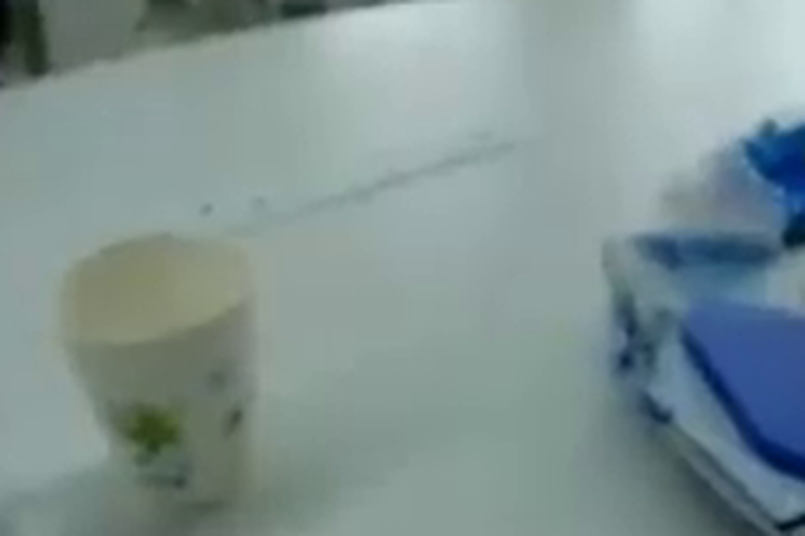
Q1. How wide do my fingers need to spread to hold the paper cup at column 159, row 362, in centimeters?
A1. Close to 5.6 centimeters.

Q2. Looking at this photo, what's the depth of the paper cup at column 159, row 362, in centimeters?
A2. 20.7 centimeters or so.

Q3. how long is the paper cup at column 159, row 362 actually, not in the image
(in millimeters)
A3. I'd guess 86 millimeters.

